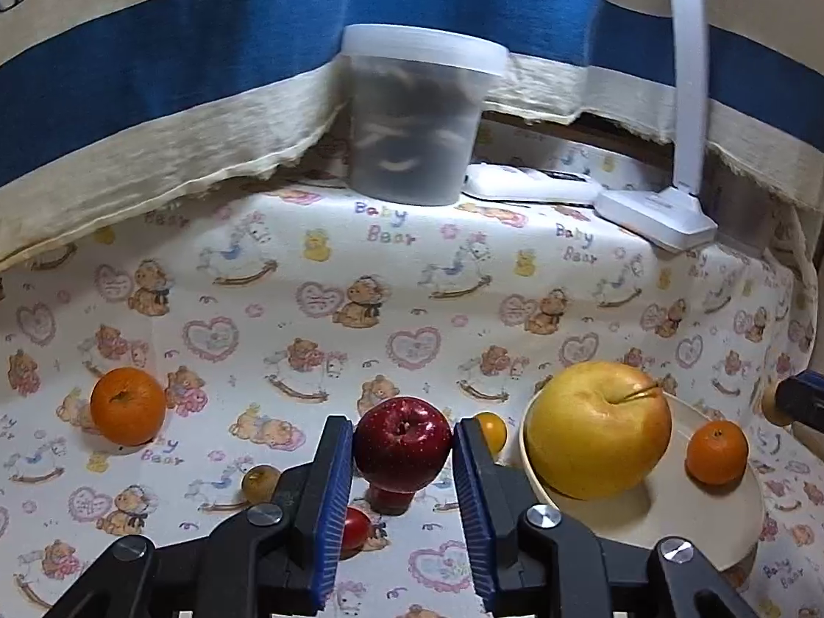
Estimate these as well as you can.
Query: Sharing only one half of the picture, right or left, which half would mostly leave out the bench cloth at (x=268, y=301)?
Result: right
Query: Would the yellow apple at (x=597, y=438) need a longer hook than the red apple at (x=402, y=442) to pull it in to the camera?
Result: yes
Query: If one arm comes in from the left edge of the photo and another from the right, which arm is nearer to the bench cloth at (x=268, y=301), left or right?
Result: left
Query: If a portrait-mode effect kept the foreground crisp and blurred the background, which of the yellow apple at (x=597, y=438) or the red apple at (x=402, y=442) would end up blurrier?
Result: the yellow apple
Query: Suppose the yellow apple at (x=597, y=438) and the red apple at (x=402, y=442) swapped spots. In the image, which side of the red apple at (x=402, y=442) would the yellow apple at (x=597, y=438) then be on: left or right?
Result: left
